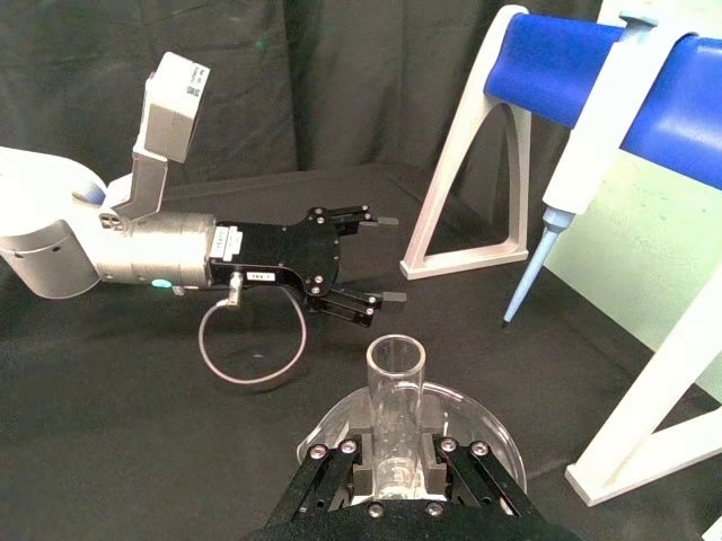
<question>Next: the spot at pixel (667,348) or the spot at pixel (555,502), which is closer to the camera?</question>
<answer>Closer: the spot at pixel (667,348)</answer>
<question>What's the depth to the spot at pixel (578,278), in mm?</question>
<answer>I'd say 872 mm.</answer>
<question>Tell me the distance from the camera to the spot at pixel (609,525). Use mm.</question>
<answer>Roughly 289 mm from the viewpoint.</answer>
